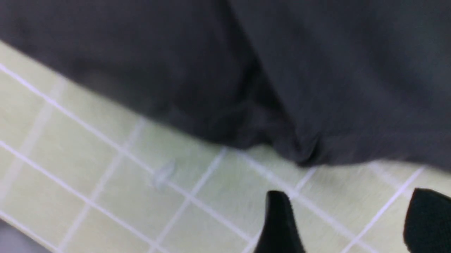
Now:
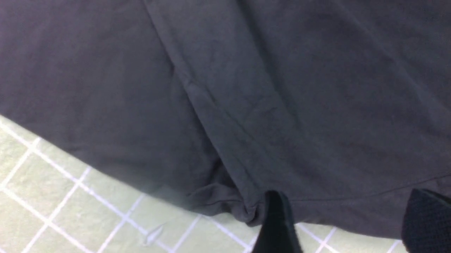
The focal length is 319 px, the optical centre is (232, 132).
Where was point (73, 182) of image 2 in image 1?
[42, 100]
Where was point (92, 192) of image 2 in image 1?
[71, 115]
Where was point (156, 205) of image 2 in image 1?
[163, 134]
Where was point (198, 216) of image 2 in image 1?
[224, 150]
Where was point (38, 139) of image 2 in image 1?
out of view
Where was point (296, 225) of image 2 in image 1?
[367, 163]
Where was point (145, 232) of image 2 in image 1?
[151, 170]
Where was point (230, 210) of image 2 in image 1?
[271, 142]
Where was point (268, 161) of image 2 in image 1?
[332, 68]
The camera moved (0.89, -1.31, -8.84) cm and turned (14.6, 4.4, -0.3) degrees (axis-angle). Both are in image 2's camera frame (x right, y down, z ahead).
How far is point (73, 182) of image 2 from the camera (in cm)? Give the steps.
Same point in image 1: (42, 100)
Lens distortion: small
Without the rotation = (42, 100) rotated by (-14.6, -4.4, 0.3) degrees = (6, 181)
Disparity in x = 6 − 73 = -67 px
Pixels from centre = 6 − 232 = -226 px
Depth = (focal length × move right − pixels from centre × move ahead) / disparity = (319 × 0.89 − (-226) × (-8.84)) / (-67) = (283.91 − 1997.84) / (-67) = -1713.93 / (-67) = 25.6 cm
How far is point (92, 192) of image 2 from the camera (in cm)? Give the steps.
Same point in image 1: (71, 115)
Lens distortion: small
Without the rotation = (71, 115) rotated by (-14.6, -4.4, 0.3) degrees = (35, 197)
Disparity in x = 35 − 92 = -57 px
Pixels from centre = 35 − 232 = -197 px
Depth = (focal length × move right − pixels from centre × move ahead) / disparity = (319 × 0.89 − (-197) × (-8.84)) / (-57) = (283.91 − 1741.48) / (-57) = -1457.57 / (-57) = 25.6 cm
